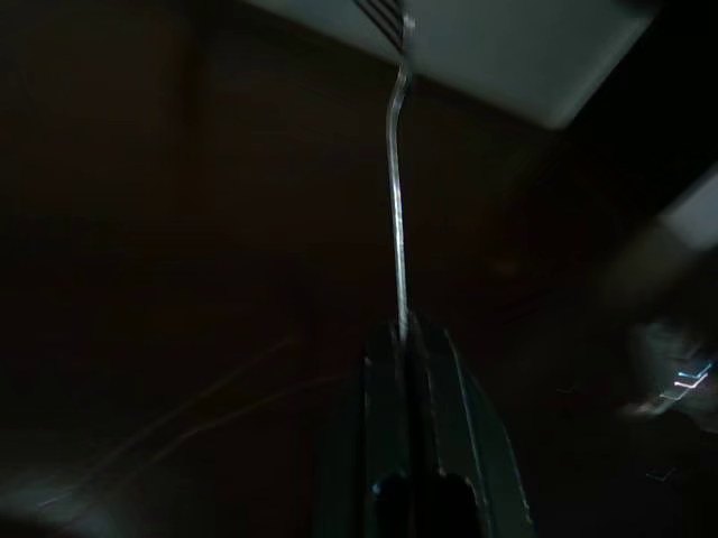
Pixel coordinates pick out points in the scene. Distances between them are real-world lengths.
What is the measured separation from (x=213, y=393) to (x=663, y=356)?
34.1cm

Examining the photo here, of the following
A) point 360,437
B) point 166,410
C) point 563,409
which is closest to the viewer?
point 360,437

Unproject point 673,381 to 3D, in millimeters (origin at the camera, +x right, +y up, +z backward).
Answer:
(229, -82, -327)

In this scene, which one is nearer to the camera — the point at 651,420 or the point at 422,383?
the point at 422,383

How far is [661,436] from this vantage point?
10.81 inches

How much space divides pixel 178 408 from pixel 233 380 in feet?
0.075

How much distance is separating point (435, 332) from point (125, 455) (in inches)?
4.21

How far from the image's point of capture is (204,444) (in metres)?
0.150

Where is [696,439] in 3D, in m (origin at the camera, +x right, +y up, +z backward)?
(0.216, -0.110, -0.289)

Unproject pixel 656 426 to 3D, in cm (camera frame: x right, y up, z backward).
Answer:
(18.5, -9.9, -28.0)

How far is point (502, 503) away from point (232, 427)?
11.7cm

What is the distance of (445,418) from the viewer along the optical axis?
0.242 feet

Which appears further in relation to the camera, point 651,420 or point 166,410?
point 651,420

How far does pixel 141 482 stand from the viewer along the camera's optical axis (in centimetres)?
13.4

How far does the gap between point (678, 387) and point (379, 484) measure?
349 mm

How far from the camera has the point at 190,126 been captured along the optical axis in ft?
0.936

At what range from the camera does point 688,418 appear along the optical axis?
30.2 centimetres

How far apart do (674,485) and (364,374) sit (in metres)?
0.256

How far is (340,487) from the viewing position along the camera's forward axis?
66 millimetres

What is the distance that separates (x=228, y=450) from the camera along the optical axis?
0.152 m

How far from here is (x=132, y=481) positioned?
13.3 cm

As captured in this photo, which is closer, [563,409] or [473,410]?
[473,410]

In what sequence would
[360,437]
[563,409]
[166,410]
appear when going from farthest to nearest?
1. [563,409]
2. [166,410]
3. [360,437]
